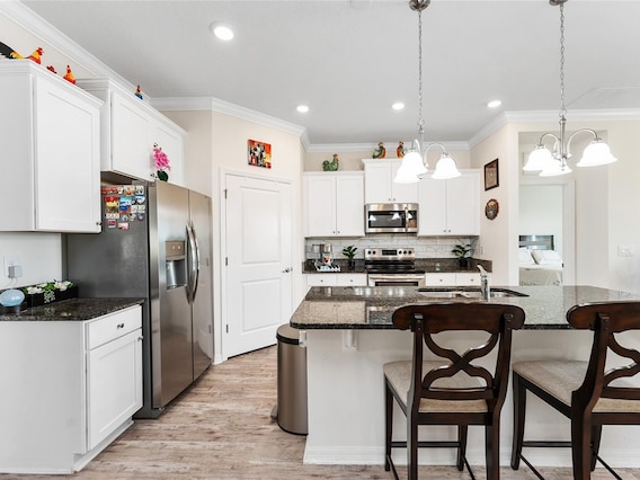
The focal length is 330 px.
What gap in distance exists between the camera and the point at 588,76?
2820 mm

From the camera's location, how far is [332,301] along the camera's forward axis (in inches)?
77.5

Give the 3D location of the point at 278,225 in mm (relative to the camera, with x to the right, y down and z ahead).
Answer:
(-497, -172, 4041)

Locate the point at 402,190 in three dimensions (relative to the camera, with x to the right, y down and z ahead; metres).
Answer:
(1.19, -0.70, 4.61)

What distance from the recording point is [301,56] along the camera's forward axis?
2.59 meters

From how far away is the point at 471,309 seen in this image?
3.88 ft

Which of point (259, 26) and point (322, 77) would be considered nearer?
point (259, 26)

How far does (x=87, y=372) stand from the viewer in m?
1.87

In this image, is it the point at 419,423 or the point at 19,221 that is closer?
the point at 419,423

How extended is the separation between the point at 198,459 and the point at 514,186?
3.89 metres

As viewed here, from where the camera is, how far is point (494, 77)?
113 inches

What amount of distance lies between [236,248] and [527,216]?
5923mm

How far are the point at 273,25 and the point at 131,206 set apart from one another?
1.60m

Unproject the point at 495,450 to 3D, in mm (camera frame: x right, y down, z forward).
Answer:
(709, 848, 1288)

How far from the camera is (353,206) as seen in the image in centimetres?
468

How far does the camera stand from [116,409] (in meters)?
2.09

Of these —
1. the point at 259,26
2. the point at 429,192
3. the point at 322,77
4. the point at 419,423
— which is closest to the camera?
the point at 419,423

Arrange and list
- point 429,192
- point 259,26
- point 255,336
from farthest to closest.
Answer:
point 429,192 → point 255,336 → point 259,26

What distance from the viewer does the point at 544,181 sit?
14.4ft

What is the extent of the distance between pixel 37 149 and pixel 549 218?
7713 mm

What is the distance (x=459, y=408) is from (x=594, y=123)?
13.0 feet

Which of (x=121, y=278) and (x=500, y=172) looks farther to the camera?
(x=500, y=172)

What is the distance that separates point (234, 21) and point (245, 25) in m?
0.07
